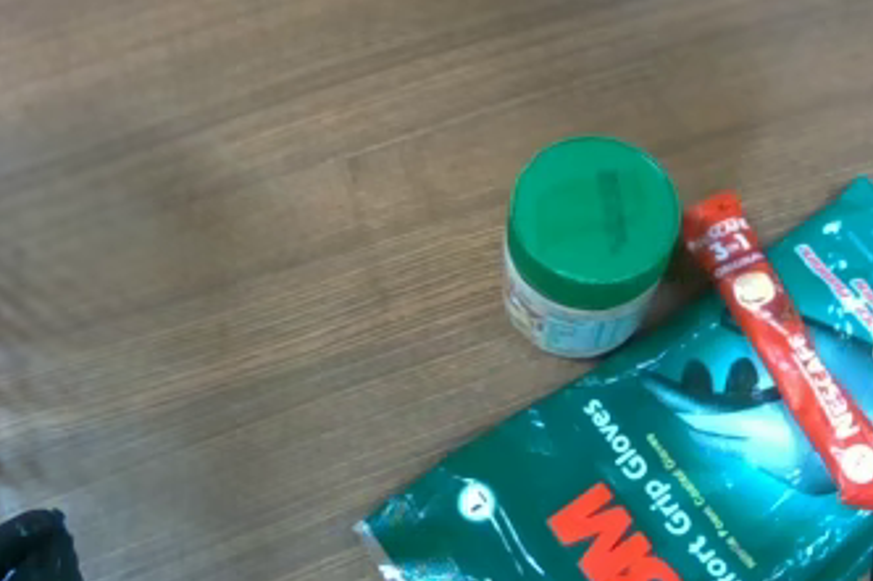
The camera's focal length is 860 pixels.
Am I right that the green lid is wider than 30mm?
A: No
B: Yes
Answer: B
